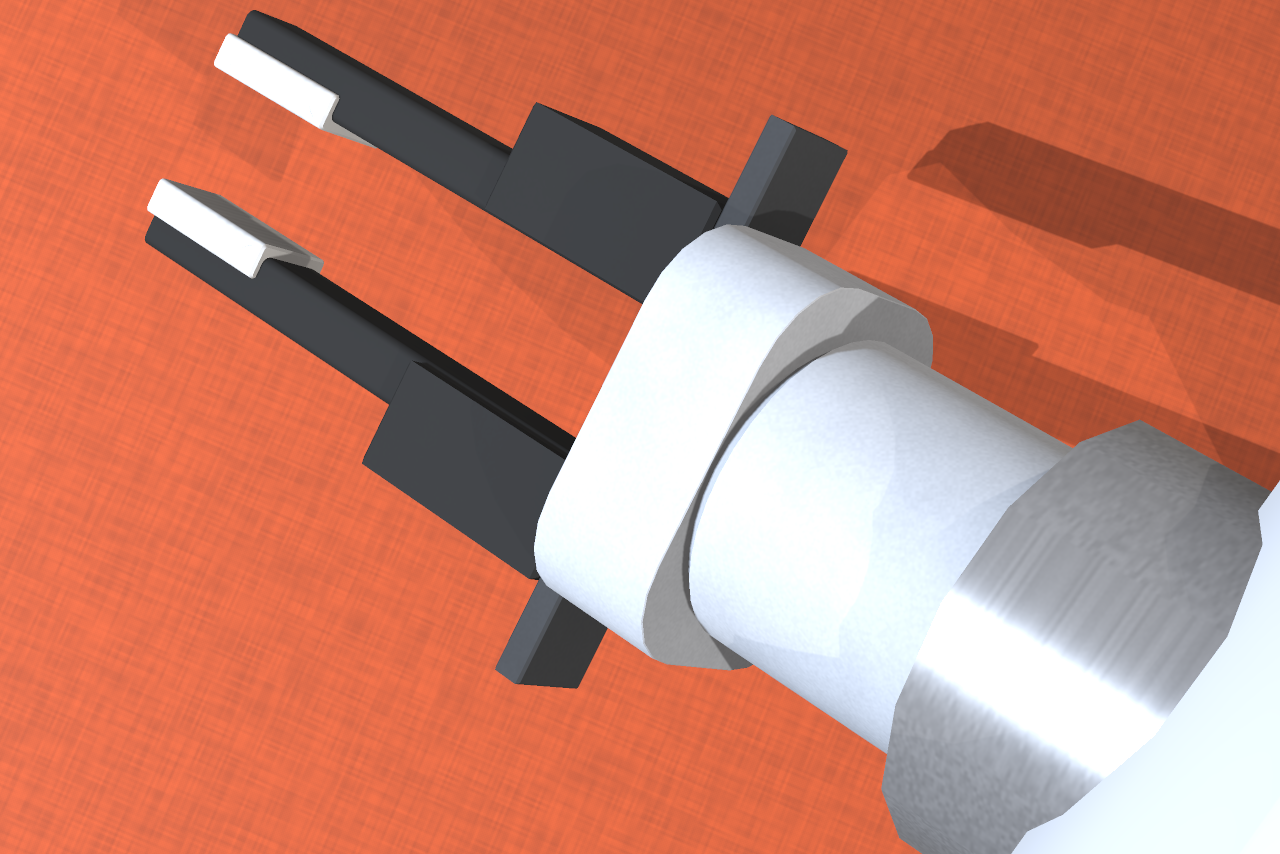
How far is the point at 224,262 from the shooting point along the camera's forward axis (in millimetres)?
508

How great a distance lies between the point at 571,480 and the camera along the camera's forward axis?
0.434 meters

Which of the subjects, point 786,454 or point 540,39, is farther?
point 540,39

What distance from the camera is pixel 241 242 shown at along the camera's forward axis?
0.504m

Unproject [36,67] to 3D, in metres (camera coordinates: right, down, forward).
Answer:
(-0.152, -0.091, 0.663)

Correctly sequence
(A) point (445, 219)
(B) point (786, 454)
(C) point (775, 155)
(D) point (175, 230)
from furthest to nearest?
(A) point (445, 219)
(D) point (175, 230)
(C) point (775, 155)
(B) point (786, 454)

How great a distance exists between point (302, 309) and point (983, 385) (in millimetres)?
218

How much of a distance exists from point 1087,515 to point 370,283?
308mm

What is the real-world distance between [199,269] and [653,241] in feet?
0.348

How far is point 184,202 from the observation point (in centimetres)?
51.3

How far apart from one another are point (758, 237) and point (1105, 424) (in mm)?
238

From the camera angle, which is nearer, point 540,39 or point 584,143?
point 584,143

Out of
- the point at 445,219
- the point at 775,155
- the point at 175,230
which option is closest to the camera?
the point at 775,155

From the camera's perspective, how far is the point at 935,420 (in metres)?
0.412

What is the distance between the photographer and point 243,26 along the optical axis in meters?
0.513

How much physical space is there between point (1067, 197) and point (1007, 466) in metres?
0.271

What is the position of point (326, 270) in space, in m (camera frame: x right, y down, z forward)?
(-0.078, -0.039, 0.656)

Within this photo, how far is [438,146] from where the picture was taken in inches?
19.01

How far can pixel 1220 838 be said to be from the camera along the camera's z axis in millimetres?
343

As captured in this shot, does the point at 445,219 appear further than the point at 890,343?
Yes

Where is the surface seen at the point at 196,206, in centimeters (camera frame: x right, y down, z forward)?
(-8.6, -4.3, 51.2)

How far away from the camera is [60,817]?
0.635 meters

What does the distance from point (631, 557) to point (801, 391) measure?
0.127 feet
